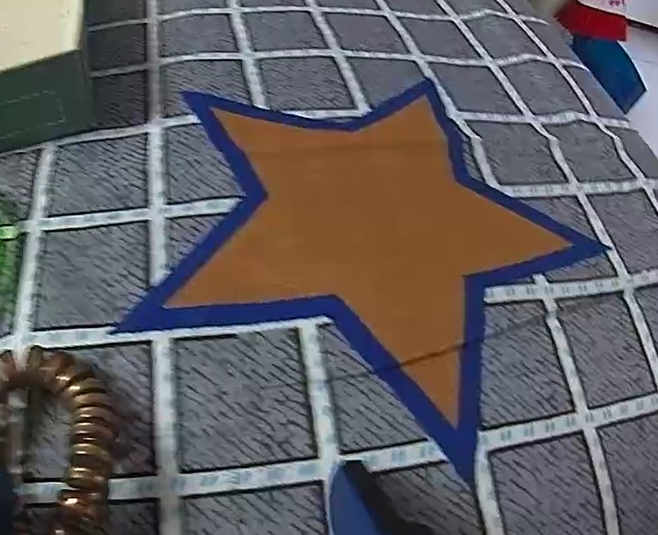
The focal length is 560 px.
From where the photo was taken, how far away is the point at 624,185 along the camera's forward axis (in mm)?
206

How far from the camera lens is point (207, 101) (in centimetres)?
19.9

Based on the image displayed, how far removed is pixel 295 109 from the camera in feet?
0.666

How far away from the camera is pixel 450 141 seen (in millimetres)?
204

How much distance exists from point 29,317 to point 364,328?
94 mm

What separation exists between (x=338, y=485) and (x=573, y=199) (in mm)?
146

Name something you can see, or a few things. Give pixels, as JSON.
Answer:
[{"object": "brown coil bracelet", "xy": [50, 464]}]

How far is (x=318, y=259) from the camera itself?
16.2 cm

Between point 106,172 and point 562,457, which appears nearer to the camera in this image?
point 562,457

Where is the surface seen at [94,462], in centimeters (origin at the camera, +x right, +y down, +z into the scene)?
(-5.1, 4.3, 10.9)

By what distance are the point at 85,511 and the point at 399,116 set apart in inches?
6.81

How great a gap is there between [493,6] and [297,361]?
0.811 ft

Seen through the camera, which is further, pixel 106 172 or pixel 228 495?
pixel 106 172

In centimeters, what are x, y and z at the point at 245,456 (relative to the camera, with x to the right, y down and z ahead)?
(-1.9, 4.5, 12.5)

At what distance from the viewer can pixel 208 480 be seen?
12.0cm

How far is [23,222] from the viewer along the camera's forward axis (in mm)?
156

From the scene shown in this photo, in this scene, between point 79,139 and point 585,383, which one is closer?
point 585,383

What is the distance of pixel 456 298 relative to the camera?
16.2 cm
